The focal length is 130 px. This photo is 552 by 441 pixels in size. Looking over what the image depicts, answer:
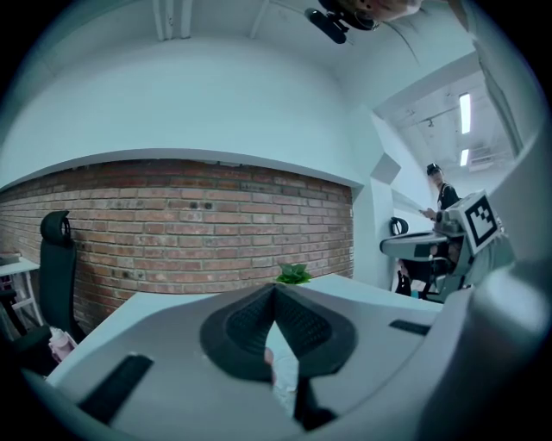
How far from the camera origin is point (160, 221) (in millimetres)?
503

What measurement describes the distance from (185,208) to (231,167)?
1.046ft

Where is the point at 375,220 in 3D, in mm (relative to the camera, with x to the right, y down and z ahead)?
(735, 4, 829)

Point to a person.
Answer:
(442, 195)

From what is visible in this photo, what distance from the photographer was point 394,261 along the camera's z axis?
902mm

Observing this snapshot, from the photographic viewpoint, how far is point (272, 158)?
23.64 inches

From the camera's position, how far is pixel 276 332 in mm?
334

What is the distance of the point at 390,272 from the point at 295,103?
1.51 m

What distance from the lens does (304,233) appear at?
798 millimetres

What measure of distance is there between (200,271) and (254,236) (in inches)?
12.72

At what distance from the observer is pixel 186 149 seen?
0.46 meters

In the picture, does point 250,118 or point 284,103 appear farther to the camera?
point 284,103

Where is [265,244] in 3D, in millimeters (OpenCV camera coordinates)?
(-60, 130, 697)

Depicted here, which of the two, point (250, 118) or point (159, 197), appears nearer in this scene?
point (159, 197)

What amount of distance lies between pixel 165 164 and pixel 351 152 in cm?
124.2

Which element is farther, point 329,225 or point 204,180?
point 329,225

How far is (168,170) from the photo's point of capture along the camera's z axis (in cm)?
52.5

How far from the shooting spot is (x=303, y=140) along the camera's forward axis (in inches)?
27.00
